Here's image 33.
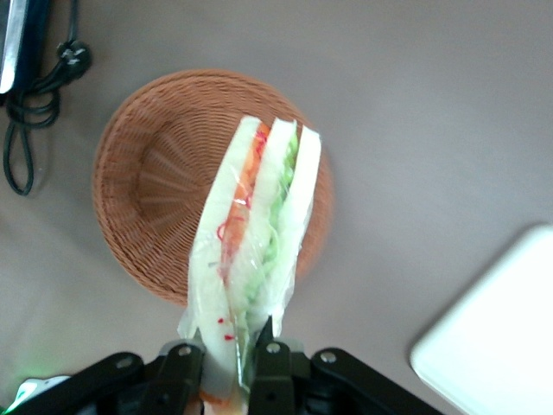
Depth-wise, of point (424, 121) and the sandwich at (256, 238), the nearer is the sandwich at (256, 238).
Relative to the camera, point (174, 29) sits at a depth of 42.3 cm.
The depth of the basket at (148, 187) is 45.7 cm.
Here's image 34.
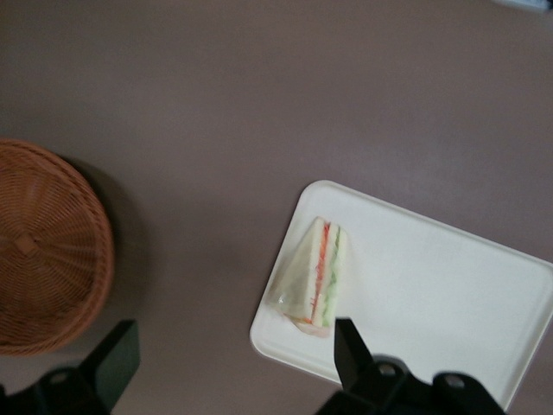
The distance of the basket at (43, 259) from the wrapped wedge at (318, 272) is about 39.8 cm.
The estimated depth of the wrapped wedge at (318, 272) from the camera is 45.5 cm.
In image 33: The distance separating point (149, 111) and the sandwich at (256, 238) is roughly 33.3 cm.
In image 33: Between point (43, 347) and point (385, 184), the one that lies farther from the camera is point (43, 347).
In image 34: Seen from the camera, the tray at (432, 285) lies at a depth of 46.2 cm.
